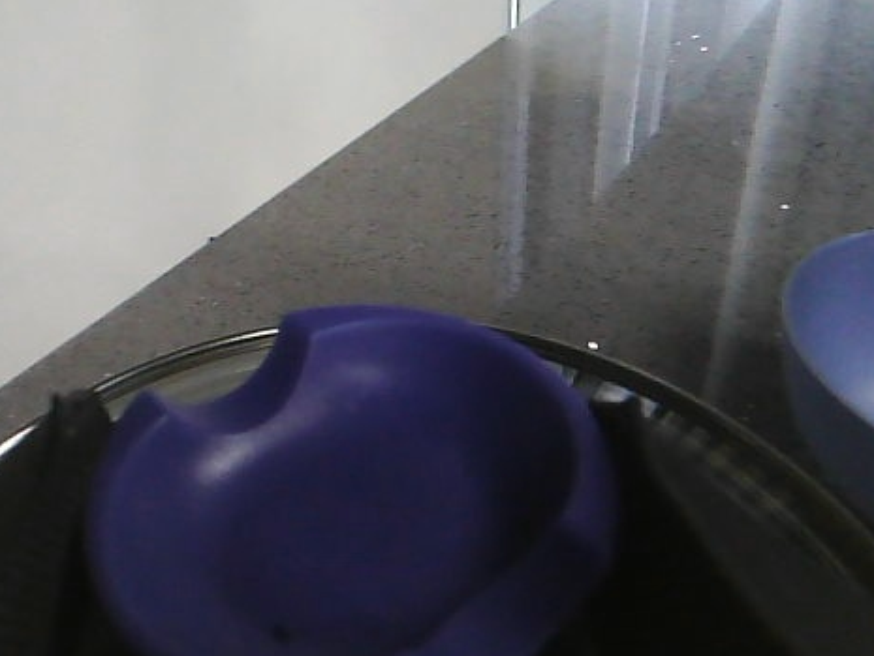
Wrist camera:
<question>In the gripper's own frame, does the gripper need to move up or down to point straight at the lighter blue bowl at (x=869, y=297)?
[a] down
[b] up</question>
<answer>[a]</answer>
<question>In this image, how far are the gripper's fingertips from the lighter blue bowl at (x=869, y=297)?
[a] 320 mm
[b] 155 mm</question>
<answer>[a]</answer>
